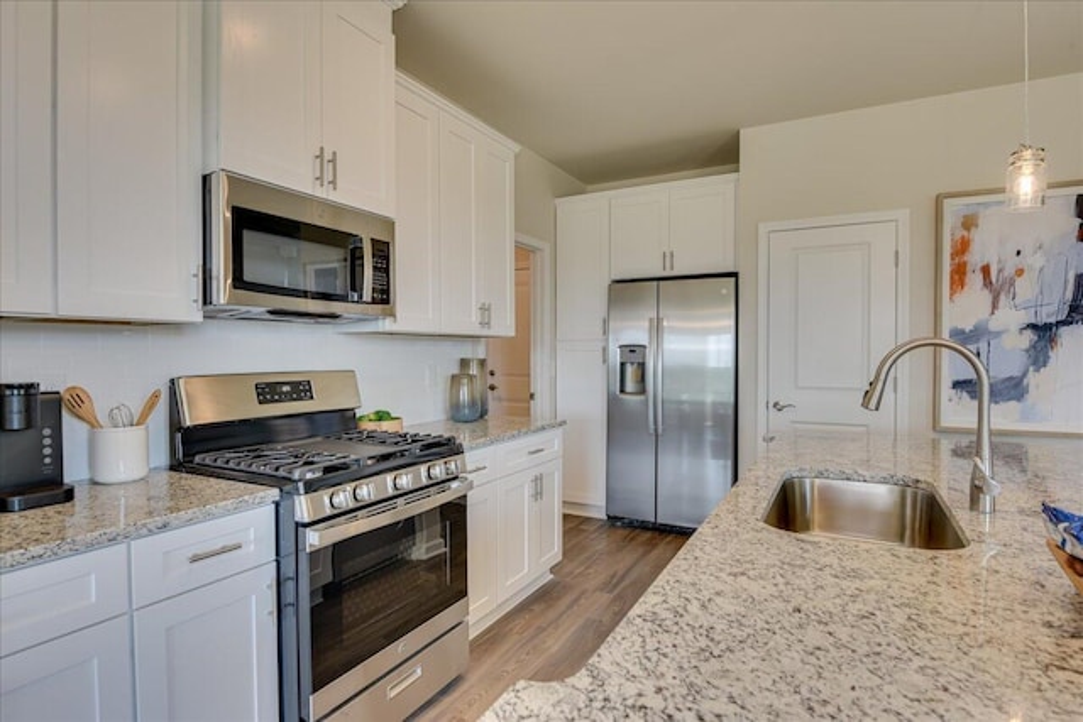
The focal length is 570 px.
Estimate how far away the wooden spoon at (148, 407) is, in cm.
169.7
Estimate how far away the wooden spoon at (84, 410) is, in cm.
155.3
